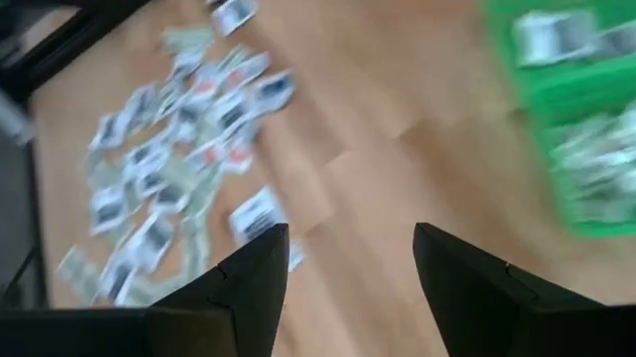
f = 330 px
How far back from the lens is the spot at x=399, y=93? 33.7 cm.
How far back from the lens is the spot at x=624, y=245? 23.5 cm.
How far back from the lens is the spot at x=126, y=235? 39.6 cm.
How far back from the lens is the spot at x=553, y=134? 24.3 cm.
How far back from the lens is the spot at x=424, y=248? 9.5 cm.
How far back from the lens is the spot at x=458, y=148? 29.8 cm.
